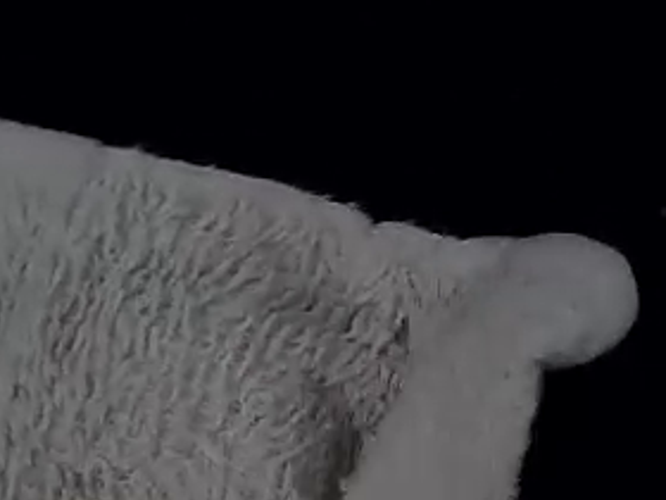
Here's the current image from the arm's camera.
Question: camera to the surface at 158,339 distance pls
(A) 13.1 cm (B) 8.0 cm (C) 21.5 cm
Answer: A

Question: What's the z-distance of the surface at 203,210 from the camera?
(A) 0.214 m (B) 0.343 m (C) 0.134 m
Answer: C

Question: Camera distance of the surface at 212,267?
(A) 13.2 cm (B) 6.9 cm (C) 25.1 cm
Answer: A

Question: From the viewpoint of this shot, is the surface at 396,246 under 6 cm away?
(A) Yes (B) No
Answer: B

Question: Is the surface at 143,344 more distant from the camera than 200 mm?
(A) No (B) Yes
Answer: A

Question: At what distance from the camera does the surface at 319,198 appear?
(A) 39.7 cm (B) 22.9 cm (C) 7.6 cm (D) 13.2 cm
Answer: D

